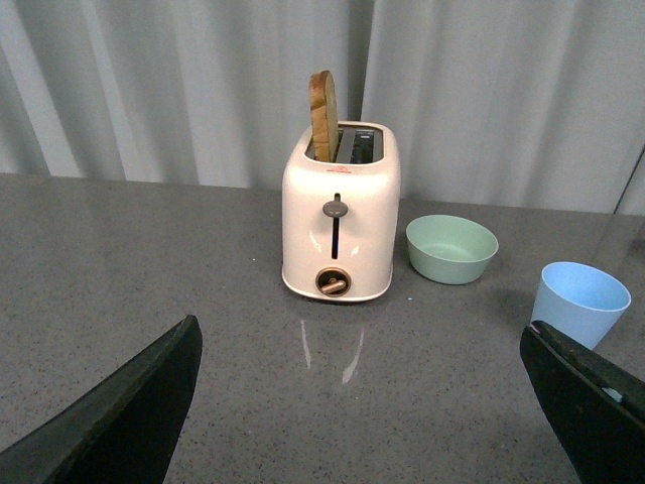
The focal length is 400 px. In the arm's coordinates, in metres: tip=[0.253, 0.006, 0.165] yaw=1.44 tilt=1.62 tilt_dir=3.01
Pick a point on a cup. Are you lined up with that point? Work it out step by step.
Cup: pixel (597, 299)
Where the gripper would land if lowered straight down: below the picture
Gap right in the picture ≈ 0.282 m
Gap up in the picture ≈ 0.260 m
Picture right, in the arm's axes = (cos(yaw), sin(yaw)) = (cos(1.44), sin(1.44)) = (0.130, 0.991)
Picture up, in the arm's axes = (-sin(yaw), cos(yaw)) = (-0.991, 0.130)
Move = gap right * picture right + gap up * picture up = 0.282 * (0.130, 0.991) + 0.260 * (-0.991, 0.130) = (-0.221, 0.313) m
Target = tip + move = (0.253, 0.006) + (-0.221, 0.313) = (0.032, 0.319) m
Distance to move = sqrt((-0.221)^2 + 0.313^2) = 0.383 m
Lined up (within 0.02 m)? 0.383 >= 0.02, so no
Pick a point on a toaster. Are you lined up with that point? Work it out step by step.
Toaster: pixel (341, 204)
Where the gripper would land if lowered straight down: below the picture
Gap right in the picture ≈ 0.014 m
Gap up in the picture ≈ 0.280 m
Picture right, in the arm's axes = (cos(yaw), sin(yaw)) = (cos(1.44), sin(1.44)) = (0.130, 0.991)
Picture up, in the arm's axes = (-sin(yaw), cos(yaw)) = (-0.991, 0.130)
Move = gap right * picture right + gap up * picture up = 0.014 * (0.130, 0.991) + 0.280 * (-0.991, 0.130) = (-0.276, 0.050) m
Target = tip + move = (0.253, 0.006) + (-0.276, 0.050) = (-0.023, 0.056) m
Distance to move = sqrt((-0.276)^2 + 0.050^2) = 0.280 m
Lined up (within 0.02 m)? 0.280 >= 0.02, so no
